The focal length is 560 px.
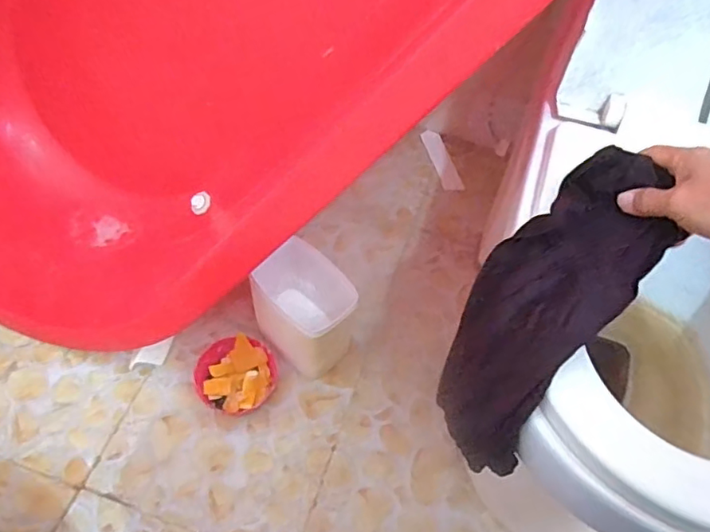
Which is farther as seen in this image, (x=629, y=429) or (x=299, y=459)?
(x=299, y=459)

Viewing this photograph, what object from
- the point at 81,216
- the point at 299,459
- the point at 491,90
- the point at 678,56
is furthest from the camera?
the point at 81,216

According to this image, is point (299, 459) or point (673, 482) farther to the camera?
point (299, 459)

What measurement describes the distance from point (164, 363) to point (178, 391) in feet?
0.17

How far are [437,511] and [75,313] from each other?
0.62m

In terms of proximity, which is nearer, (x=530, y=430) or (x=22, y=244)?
(x=530, y=430)

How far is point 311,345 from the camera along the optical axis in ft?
2.66

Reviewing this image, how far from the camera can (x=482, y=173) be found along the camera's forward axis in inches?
45.70

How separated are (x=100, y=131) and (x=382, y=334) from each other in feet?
1.97

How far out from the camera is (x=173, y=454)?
786 mm

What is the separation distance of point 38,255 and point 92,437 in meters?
0.34

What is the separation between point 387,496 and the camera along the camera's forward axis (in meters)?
0.77

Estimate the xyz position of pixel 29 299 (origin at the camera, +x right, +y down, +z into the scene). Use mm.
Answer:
(-517, 52, 888)

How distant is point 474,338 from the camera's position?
19.76 inches

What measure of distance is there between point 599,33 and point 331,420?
1.976 ft

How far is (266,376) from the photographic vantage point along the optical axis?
0.84 meters

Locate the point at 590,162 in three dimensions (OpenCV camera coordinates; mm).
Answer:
(210, -92, 499)

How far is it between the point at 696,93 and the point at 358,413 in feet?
1.93

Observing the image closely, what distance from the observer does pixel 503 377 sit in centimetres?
45.9

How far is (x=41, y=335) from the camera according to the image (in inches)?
33.85

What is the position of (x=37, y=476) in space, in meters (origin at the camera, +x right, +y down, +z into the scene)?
(-0.429, 0.284, 0.755)

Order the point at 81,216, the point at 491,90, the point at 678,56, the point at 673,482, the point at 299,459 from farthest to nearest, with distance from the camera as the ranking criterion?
1. the point at 81,216
2. the point at 491,90
3. the point at 299,459
4. the point at 678,56
5. the point at 673,482

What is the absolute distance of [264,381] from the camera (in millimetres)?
834
